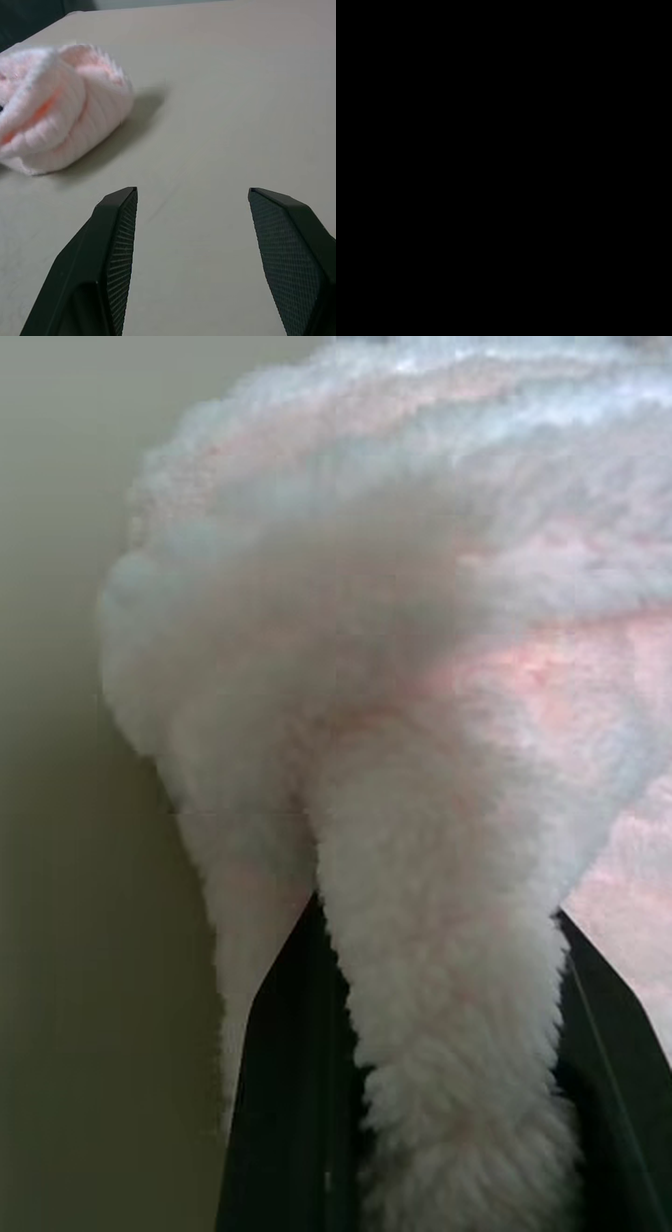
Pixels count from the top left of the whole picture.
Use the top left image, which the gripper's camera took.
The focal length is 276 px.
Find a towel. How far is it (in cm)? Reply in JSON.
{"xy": [57, 105], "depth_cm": 24.2}
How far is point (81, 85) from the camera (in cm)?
25.7
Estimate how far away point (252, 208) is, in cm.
10.1
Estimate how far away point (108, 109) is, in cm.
28.1
